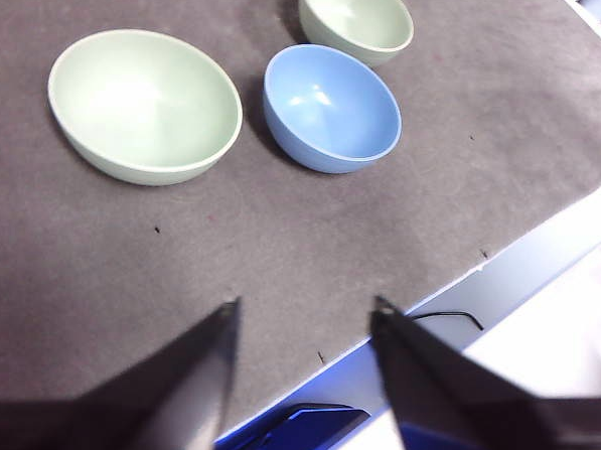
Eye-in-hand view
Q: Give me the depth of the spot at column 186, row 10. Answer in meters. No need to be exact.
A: 0.49 m
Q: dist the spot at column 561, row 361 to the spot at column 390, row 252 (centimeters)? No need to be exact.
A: 23 cm
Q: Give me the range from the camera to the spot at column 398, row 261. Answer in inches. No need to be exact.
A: 17 in
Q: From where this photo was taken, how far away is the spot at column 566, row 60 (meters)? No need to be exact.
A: 0.78 m
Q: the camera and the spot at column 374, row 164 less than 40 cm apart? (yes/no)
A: no
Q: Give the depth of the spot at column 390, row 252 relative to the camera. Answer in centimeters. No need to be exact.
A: 43 cm
